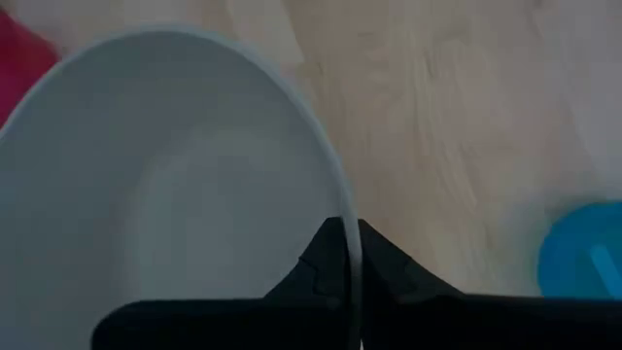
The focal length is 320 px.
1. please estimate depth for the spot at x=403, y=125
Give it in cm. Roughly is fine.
24
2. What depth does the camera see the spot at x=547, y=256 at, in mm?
228
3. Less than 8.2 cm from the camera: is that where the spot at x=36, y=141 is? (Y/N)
N.
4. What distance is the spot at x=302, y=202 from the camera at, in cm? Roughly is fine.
13
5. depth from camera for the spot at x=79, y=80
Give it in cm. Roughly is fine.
12
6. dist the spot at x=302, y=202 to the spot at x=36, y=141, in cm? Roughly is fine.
11
